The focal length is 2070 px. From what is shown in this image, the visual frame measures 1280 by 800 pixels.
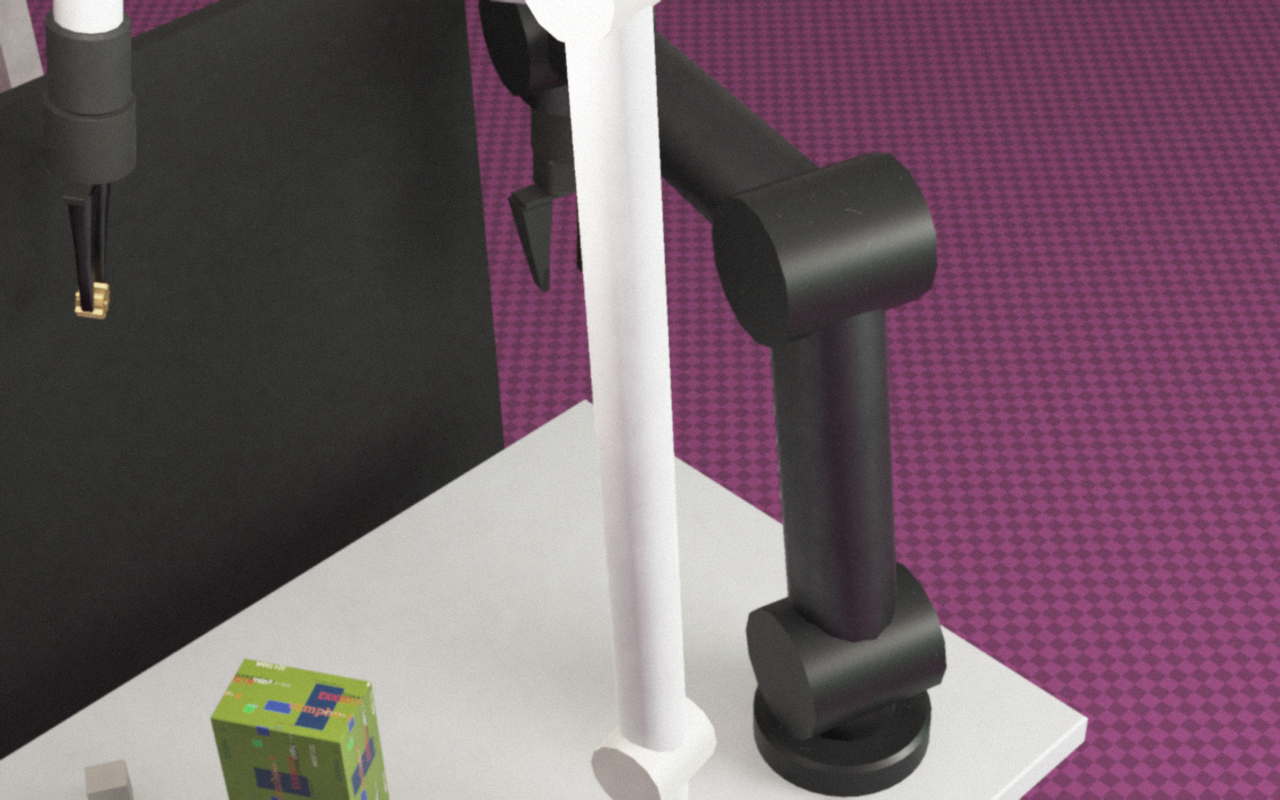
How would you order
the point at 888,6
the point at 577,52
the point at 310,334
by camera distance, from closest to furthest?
1. the point at 577,52
2. the point at 310,334
3. the point at 888,6

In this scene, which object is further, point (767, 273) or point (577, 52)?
point (767, 273)

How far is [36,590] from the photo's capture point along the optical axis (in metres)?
1.78

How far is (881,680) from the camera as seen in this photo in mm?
1534

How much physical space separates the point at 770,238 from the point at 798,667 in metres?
0.35

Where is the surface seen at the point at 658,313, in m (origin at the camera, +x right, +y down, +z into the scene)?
(0.011, -0.050, 1.207)

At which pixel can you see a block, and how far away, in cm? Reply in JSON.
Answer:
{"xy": [108, 781], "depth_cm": 157.1}

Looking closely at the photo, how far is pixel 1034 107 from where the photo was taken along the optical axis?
394.3 centimetres

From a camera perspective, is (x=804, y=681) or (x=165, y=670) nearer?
(x=804, y=681)

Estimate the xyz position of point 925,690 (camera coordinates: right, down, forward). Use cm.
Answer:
(21.7, 22.1, 157.2)

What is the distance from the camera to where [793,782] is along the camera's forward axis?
5.210 feet

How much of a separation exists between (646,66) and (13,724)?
3.367ft

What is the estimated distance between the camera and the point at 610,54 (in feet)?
3.58

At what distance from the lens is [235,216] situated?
1.75 m

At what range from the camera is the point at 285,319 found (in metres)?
1.85

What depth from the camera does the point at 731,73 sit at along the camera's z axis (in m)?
4.08

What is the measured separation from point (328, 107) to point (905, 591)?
651 millimetres

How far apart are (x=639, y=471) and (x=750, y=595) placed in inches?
20.25
